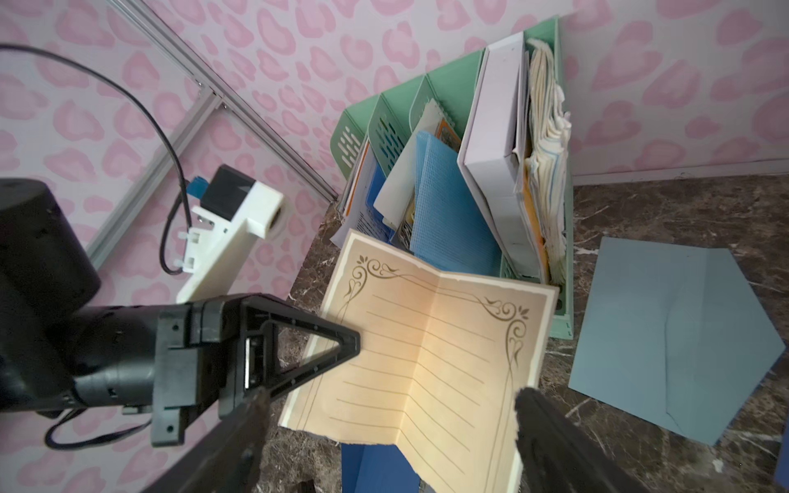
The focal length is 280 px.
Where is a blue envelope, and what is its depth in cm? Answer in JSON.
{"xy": [680, 344], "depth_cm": 33.0}
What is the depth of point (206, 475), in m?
0.064
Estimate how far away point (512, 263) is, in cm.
42.4
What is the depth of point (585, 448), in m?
0.068
